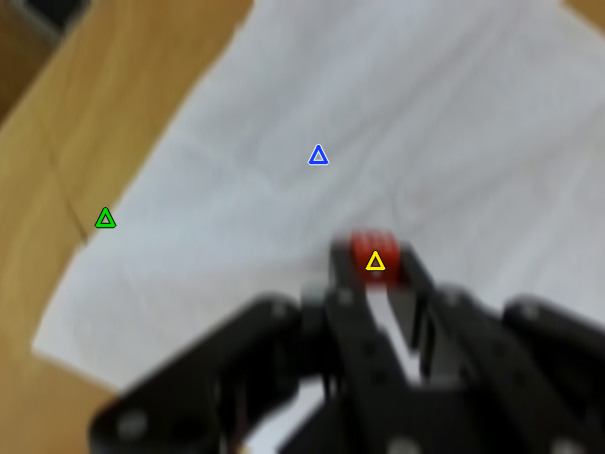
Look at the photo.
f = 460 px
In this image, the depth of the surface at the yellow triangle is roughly 157 mm.
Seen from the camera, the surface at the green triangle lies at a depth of 173 mm.
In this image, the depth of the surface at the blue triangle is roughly 168 mm.
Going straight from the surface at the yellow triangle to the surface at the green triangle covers 102 mm.
